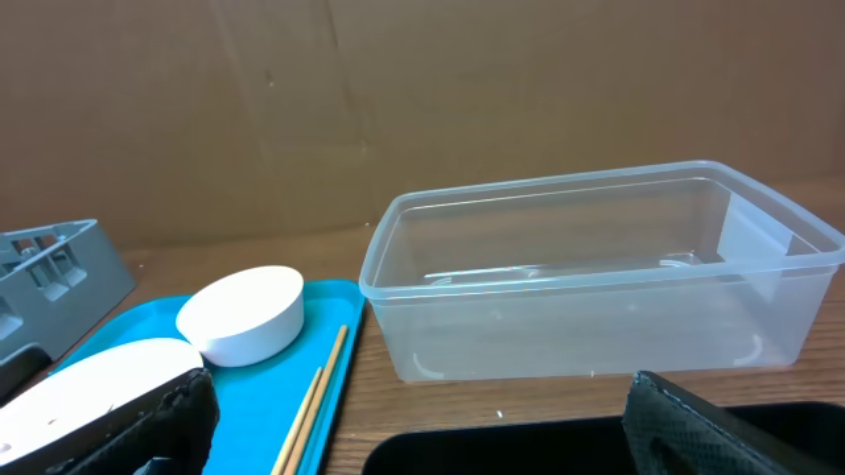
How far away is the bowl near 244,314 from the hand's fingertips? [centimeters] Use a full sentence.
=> The bowl near 244,314 is located 33.6 cm from the end effector's fingertips.
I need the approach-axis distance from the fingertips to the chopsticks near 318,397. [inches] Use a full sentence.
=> To be level with the chopsticks near 318,397, the gripper must still advance 7.1 in.
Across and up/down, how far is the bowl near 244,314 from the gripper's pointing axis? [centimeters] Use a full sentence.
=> To line the gripper up with the bowl near 244,314 in its own frame, it should move 16.0 cm left and 15.6 cm down.
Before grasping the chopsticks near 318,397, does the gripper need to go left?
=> Yes
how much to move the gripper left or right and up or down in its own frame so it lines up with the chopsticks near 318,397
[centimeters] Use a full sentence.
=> The sideways and vertical offset from the gripper's axis to the chopsticks near 318,397 is 8.0 cm left and 18.6 cm down.
